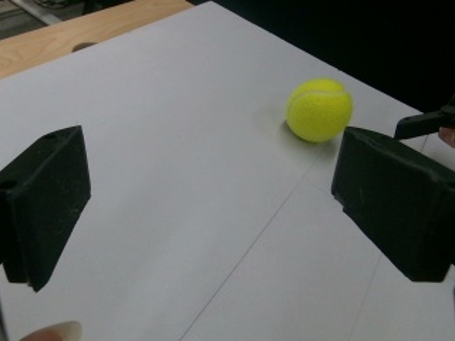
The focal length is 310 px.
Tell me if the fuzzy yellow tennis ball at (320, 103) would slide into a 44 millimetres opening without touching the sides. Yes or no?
No.

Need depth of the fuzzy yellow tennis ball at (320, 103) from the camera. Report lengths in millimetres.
About 304 millimetres.

